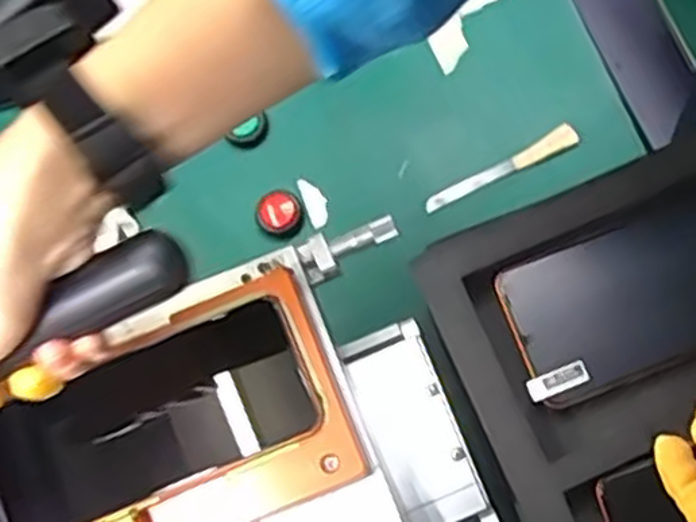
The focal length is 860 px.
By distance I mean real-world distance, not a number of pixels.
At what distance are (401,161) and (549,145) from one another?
102 mm

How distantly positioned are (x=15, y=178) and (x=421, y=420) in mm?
232

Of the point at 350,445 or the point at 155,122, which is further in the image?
the point at 350,445

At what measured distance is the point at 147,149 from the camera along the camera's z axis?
361 mm

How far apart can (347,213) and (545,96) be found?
157 mm

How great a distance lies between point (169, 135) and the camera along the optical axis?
1.194 ft

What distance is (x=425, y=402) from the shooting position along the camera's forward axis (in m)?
0.47

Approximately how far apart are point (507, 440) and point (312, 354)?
11.2 centimetres

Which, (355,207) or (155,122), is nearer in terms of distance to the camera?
(155,122)

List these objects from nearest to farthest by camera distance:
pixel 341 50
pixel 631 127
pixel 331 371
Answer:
pixel 341 50, pixel 331 371, pixel 631 127

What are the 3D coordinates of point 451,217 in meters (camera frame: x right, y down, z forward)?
(0.072, -0.029, 0.596)

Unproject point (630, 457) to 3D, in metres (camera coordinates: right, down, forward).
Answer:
(0.133, 0.093, 0.387)

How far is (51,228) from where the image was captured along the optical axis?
0.36 meters

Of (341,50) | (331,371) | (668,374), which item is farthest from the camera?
(331,371)

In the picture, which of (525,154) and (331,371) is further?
(525,154)

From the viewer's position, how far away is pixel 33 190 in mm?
347

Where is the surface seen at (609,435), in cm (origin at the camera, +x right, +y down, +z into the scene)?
(12.5, 8.3, 39.6)

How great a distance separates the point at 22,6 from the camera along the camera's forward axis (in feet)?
1.17

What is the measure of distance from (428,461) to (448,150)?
9.08 inches

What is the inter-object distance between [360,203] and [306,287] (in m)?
0.14

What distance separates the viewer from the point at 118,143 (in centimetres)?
35.3

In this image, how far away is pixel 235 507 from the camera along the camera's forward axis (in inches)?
17.22

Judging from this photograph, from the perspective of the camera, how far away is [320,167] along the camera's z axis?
61.3 cm
